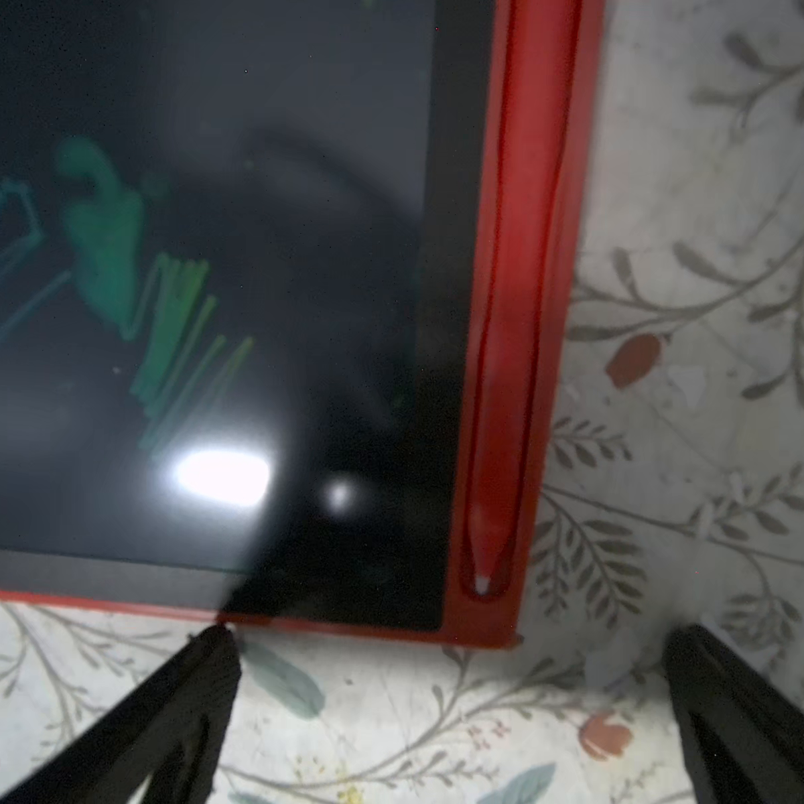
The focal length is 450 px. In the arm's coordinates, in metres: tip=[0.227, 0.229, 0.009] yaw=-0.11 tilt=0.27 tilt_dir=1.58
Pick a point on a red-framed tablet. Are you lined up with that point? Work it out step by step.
Red-framed tablet: pixel (204, 291)
Spot straight below the gripper: (462, 649)
Gap right in the picture ≈ -0.044 m
Gap up in the picture ≈ 0.070 m
Picture right, in the arm's axes = (cos(yaw), sin(yaw)) = (cos(-0.11), sin(-0.11)) = (0.994, -0.110)
Picture up, in the arm's axes = (-sin(yaw), cos(yaw)) = (0.110, 0.994)
Move = gap right × picture right + gap up × picture up = -0.044 × (0.994, -0.110) + 0.070 × (0.110, 0.994) = (-0.036, 0.074) m
Target = tip + move = (0.227, 0.229) + (-0.036, 0.074) = (0.191, 0.303) m
Length of the move = √((-0.036)² + 0.074²) = 0.082 m
Lined up (within 0.02 m)? 0.082 ≥ 0.02, so no
